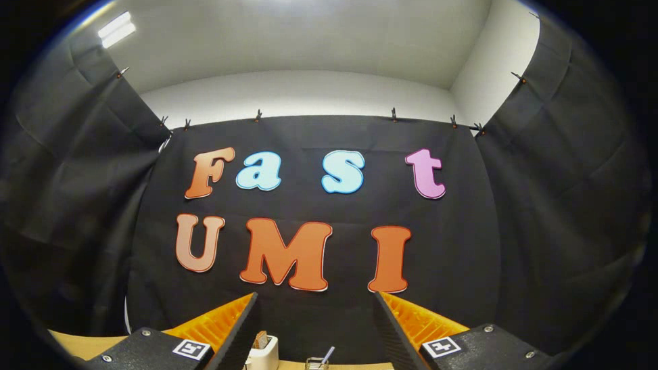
Does the spot at column 146, row 224 appear deeper in the image than the spot at column 347, row 358? Reply YES or NO. YES
What distance is the spot at column 490, row 250 from the camera at, in m? Roughly is fine. Reply in plain English. Estimated at 0.70 m.
Say the depth of the spot at column 230, row 95. Answer in m. Roughly is fine. Reply in plain English. 1.83 m from the camera.
Please tell me the depth of the spot at column 451, row 338 as seen from the camera. Answer in m. Roughly is fine. Reply in plain English. Close to 0.06 m.
